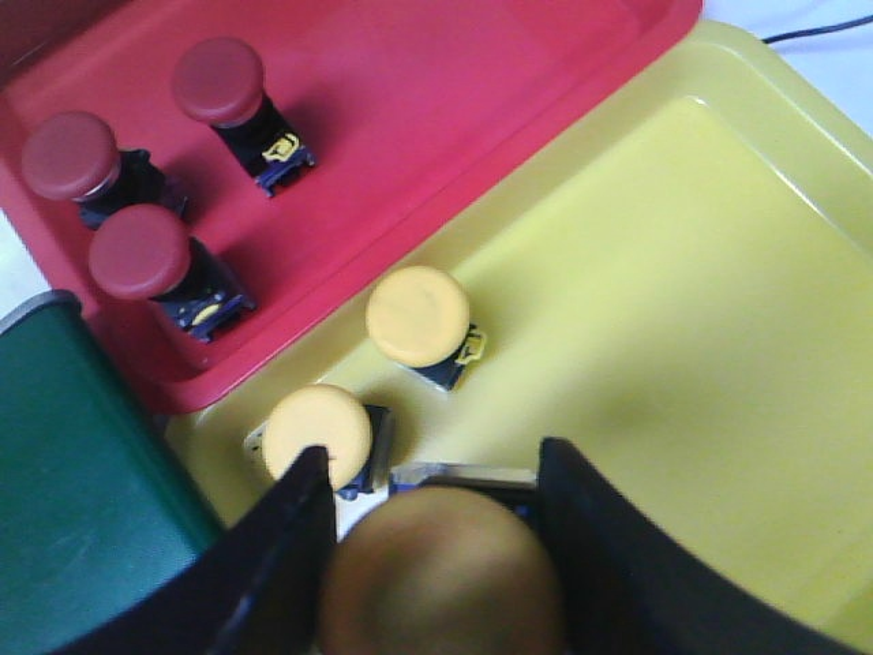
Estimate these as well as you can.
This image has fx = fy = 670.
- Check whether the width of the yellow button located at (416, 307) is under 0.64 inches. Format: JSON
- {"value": false}
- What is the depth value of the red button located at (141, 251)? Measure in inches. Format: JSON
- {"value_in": 10.2}
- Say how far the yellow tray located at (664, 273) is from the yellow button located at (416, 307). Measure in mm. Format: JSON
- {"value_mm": 138}
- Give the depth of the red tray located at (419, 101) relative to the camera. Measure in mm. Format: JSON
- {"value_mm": 352}
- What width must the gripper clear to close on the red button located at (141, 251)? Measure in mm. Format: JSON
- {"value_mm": 38}
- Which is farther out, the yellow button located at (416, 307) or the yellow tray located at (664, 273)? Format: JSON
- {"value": "yellow tray"}
